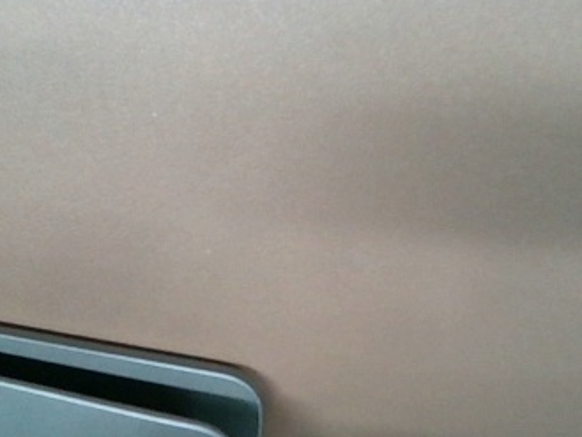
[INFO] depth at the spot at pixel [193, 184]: 17.1 cm.
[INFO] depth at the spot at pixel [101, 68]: 16.8 cm.
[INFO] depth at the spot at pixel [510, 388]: 17.1 cm.
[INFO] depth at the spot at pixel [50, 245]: 18.1 cm.
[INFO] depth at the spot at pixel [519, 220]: 16.1 cm.
